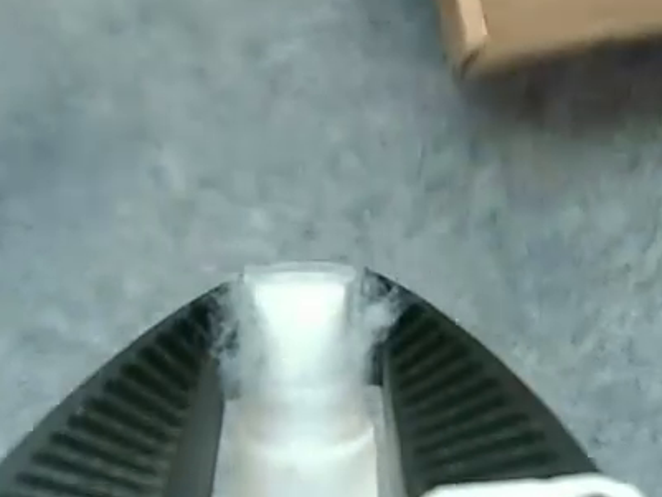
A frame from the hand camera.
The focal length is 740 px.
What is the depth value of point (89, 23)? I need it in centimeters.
22.8
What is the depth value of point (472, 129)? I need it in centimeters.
22.7
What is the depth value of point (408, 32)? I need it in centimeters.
22.4
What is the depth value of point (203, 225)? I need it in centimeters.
23.5
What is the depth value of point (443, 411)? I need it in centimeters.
10.1
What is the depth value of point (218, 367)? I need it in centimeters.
12.2
